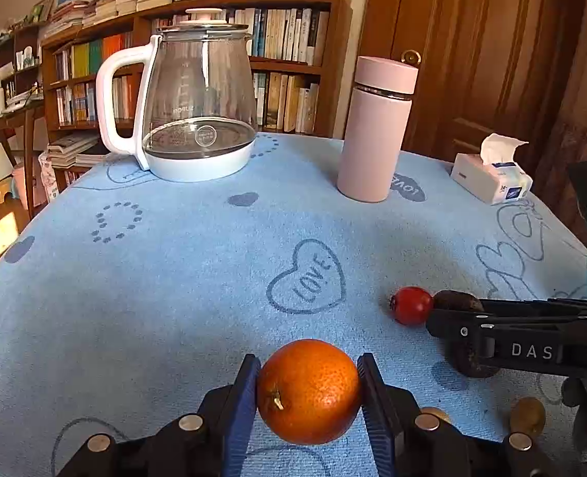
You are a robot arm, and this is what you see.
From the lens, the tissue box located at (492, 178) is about 15.7 inches away.
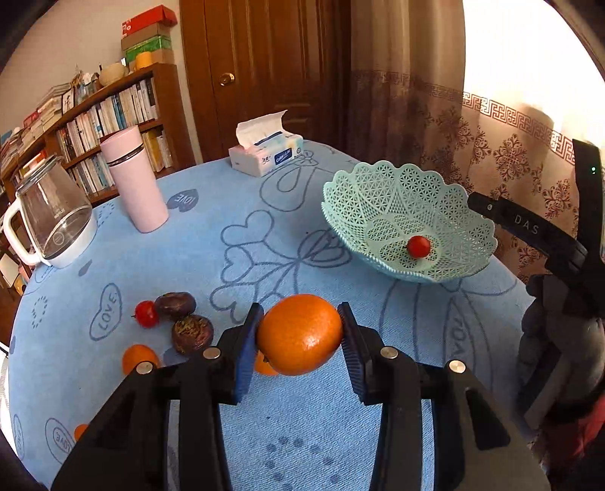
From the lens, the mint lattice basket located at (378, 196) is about 12.6 inches away.
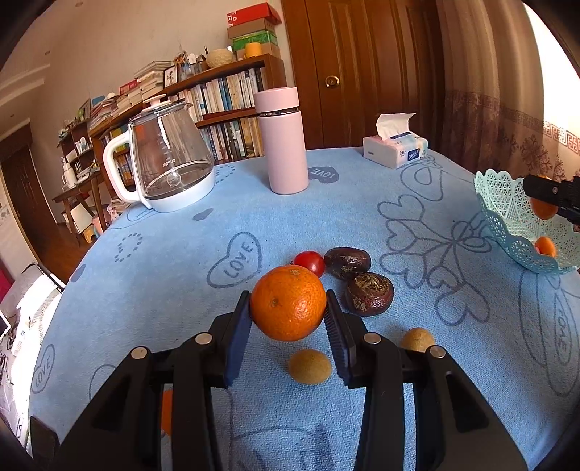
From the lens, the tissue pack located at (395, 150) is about 14.2 inches away.
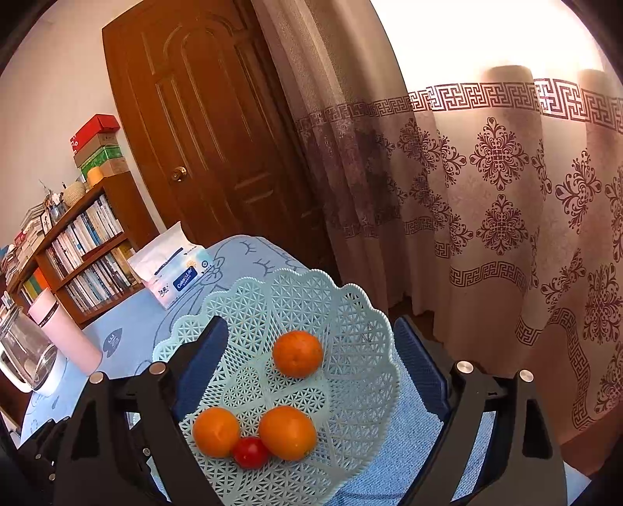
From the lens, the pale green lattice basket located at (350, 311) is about 7.2 inches away.
